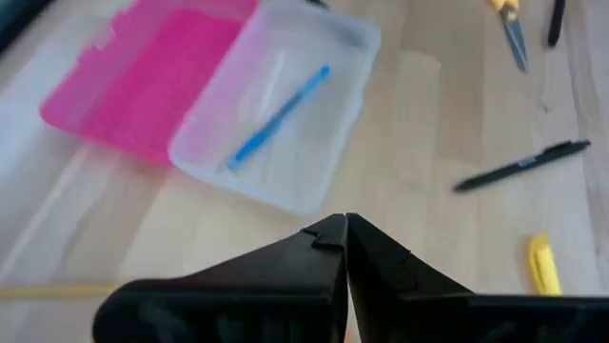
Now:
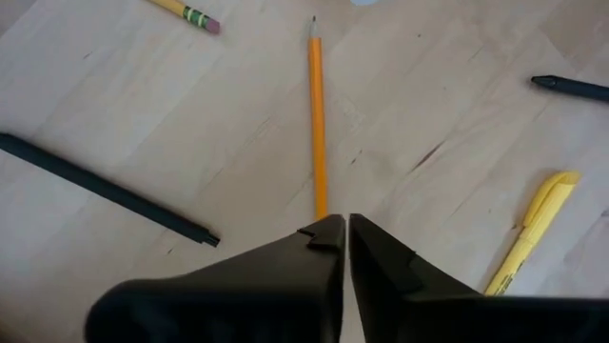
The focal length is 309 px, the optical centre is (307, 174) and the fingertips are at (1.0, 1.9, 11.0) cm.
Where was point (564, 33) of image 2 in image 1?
[453, 150]
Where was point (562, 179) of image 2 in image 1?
[538, 247]
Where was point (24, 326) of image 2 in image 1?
out of view
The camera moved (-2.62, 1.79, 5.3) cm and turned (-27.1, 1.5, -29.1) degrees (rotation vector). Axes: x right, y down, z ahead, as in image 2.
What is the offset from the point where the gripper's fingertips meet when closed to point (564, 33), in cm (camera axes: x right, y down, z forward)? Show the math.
Same point in image 1: (453, 150)
Lens distortion: small
Without the rotation = (453, 150) rotated by (27.1, -1.5, 29.1) degrees = (488, 79)
Disparity in x = 488 - 564 = -76 px
Pixels from centre = 488 - 307 = 181 px
Depth = (focal length * move right - pixels from centre * move ahead) / disparity = (309 * (-2.62) - 181 * 5.3) / (-76) = (-809.58 - 959.3) / (-76) = -1768.88 / (-76) = 23.3 cm
Right of the camera ~ 19.7 cm
Down from the camera ~ -10.7 cm
Offset = (right, down, depth) - fingertips = (19.7, -10.7, 23.3) - (1.0, 1.9, 11.0) = (18.7, -12.6, 12.3) cm
Between the fingers? no
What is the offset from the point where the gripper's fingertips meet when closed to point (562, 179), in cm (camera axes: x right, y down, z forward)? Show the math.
Same point in image 1: (538, 247)
Lens distortion: small
Without the rotation = (538, 247) rotated by (27.1, -1.5, 29.1) degrees = (485, 198)
Disparity in x = 485 - 562 = -77 px
Pixels from centre = 485 - 307 = 178 px
Depth = (focal length * move right - pixels from centre * move ahead) / disparity = (309 * (-2.62) - 178 * 5.3) / (-77) = (-809.58 - 943.4) / (-77) = -1752.98 / (-77) = 22.8 cm
Right of the camera ~ 19.2 cm
Down from the camera ~ 0.4 cm
Offset = (right, down, depth) - fingertips = (19.2, 0.4, 22.8) - (1.0, 1.9, 11.0) = (18.2, -1.5, 11.8) cm
Between the fingers? no
